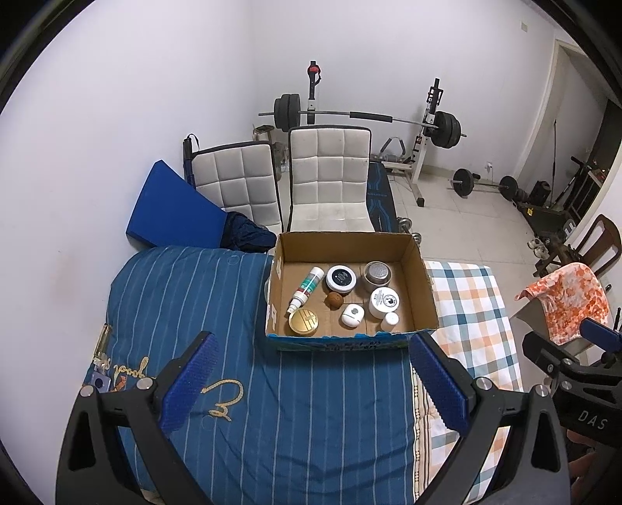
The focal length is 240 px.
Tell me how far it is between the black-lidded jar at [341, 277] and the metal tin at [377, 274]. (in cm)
8.9
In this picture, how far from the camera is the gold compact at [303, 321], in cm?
50.6
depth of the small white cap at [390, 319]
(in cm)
48.9
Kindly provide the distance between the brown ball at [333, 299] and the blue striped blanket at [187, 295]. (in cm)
37.2
